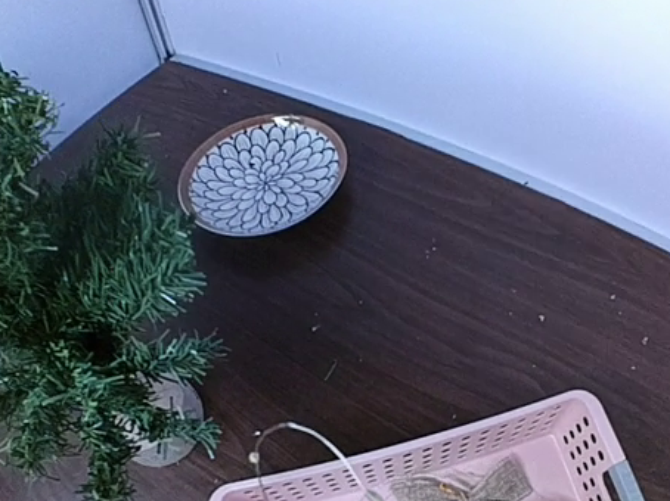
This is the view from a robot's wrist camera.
Estimate the camera's range to pixel x=564, y=155. Say it as you would aloud. Five hundred forty-one millimetres
Estimate the distance from the camera to pixel x=98, y=161. Say it as you would aloud. Two hundred sixty-one millimetres
What's the depth to pixel x=322, y=221? Say it as you would aloud. Five hundred seventy-two millimetres
